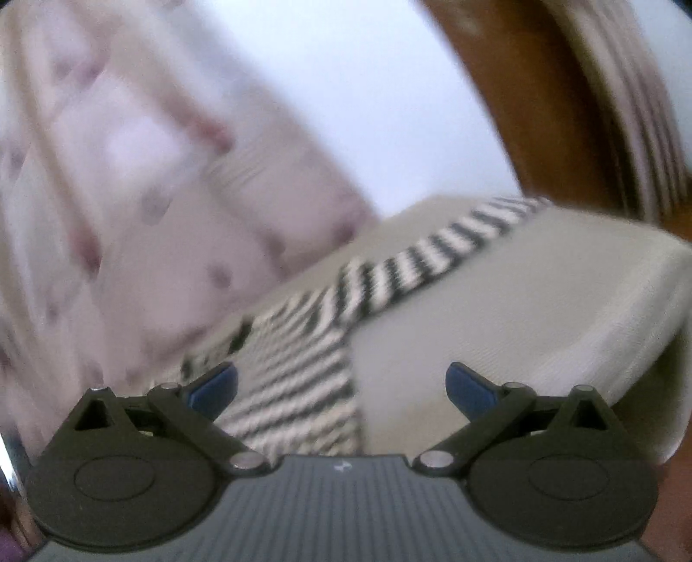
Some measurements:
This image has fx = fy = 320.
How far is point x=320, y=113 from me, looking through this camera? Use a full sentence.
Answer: Seen from the camera, point x=320, y=113 lies at a depth of 67.7 cm.
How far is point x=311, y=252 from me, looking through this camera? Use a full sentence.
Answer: Seen from the camera, point x=311, y=252 lies at a depth of 75.1 cm.
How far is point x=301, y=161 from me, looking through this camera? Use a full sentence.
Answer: Seen from the camera, point x=301, y=161 lies at a depth of 68.7 cm.
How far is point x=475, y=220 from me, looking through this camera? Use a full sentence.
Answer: Seen from the camera, point x=475, y=220 lies at a depth of 48.0 cm.
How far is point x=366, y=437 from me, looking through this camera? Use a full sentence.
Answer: Seen from the camera, point x=366, y=437 lies at a depth of 23.8 cm.
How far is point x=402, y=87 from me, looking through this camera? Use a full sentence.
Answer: Seen from the camera, point x=402, y=87 lies at a depth of 68.8 cm.
